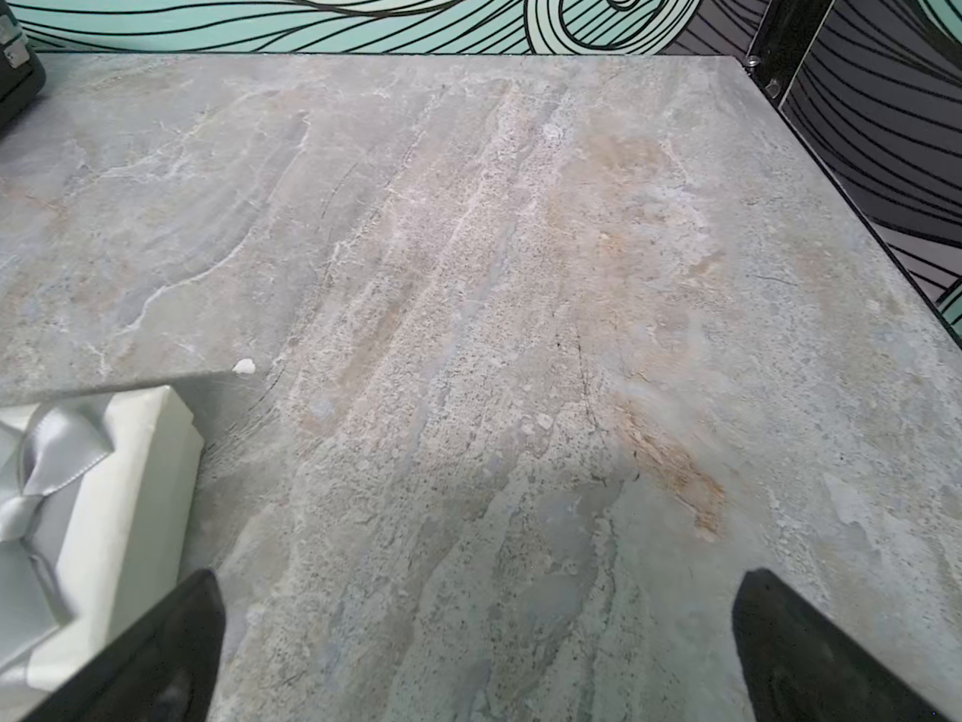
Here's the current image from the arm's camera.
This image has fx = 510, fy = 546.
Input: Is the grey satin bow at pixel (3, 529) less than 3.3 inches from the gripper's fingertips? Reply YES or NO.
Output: NO
